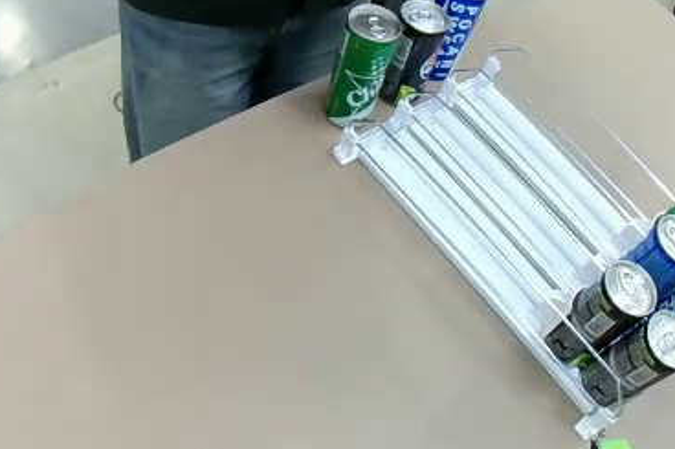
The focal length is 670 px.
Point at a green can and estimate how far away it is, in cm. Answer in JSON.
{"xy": [375, 26], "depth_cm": 59.2}
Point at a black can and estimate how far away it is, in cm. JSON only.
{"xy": [426, 24], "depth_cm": 63.8}
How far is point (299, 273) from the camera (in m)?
0.602
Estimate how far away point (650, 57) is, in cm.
89.9
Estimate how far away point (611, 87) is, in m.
0.836
